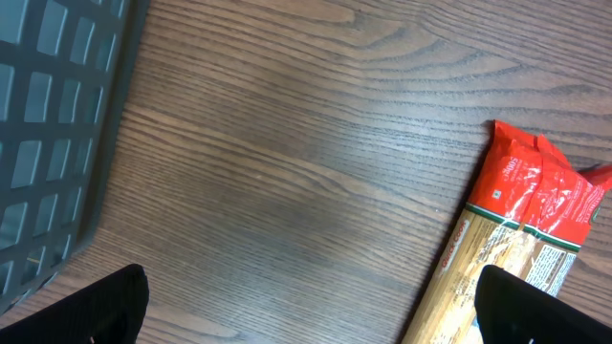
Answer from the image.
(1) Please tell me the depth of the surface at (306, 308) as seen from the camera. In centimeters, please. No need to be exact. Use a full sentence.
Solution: Looking through the camera, the surface at (306, 308) is about 27 cm away.
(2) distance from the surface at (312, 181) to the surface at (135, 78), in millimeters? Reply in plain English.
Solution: Straight-line distance, the surface at (312, 181) to the surface at (135, 78): 171 mm.
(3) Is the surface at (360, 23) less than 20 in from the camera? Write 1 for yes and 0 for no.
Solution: 1
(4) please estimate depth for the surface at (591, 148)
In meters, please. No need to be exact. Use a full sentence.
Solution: In this image, the depth of the surface at (591, 148) is roughly 0.24 m.
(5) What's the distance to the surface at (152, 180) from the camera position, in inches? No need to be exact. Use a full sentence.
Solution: The surface at (152, 180) appears at a camera distance of 10 in.
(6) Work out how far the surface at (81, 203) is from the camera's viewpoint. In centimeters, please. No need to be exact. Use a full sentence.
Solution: Along the camera's viewing axis, the surface at (81, 203) is 23 cm out.
